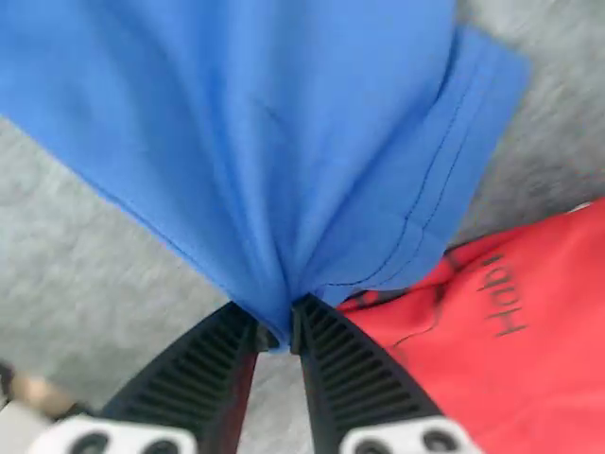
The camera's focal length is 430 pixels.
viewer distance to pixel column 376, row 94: 6.2 inches
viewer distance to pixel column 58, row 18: 5.9 inches
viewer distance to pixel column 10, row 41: 6.0 inches
